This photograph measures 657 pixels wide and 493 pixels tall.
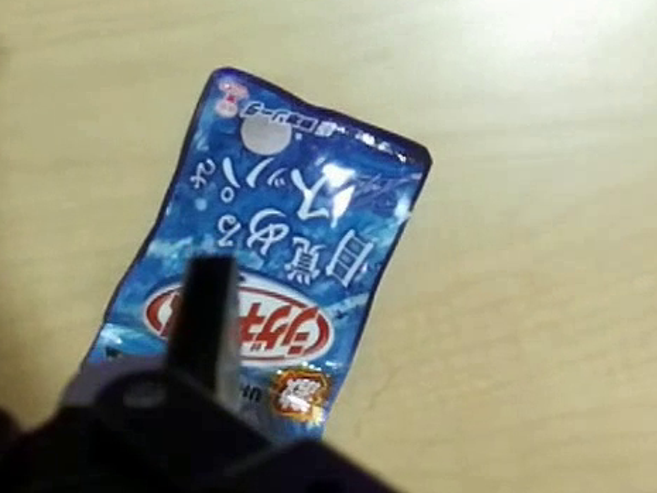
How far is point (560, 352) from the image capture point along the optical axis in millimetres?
383

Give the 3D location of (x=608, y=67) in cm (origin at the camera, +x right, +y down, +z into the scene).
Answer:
(10.2, -6.6, 37.5)

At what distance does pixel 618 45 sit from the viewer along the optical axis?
14.76 inches

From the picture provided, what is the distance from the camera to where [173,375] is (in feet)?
0.393

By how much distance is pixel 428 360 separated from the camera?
14.92 inches

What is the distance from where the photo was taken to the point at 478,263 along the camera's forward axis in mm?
378

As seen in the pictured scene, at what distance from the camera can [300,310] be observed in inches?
14.16

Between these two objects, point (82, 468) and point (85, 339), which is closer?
point (82, 468)

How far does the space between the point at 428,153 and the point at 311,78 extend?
0.165ft

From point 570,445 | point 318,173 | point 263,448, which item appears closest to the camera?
point 263,448

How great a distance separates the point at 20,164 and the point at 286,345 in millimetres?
112

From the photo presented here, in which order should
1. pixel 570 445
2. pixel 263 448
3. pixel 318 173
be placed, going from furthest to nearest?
pixel 570 445 > pixel 318 173 > pixel 263 448

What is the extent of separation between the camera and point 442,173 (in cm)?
37.4

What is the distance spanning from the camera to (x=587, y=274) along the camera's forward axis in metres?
0.381

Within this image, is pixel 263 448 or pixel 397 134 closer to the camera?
pixel 263 448

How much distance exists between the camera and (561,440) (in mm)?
386

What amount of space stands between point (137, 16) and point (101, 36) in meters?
0.015

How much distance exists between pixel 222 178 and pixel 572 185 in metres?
0.128

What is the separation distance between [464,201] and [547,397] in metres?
0.079

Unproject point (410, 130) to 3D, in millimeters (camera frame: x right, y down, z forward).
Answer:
(29, -42, 372)

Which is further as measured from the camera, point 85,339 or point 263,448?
point 85,339

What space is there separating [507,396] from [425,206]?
0.076 meters

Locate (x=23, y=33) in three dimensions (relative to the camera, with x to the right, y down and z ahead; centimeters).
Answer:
(-10.6, -7.4, 35.6)
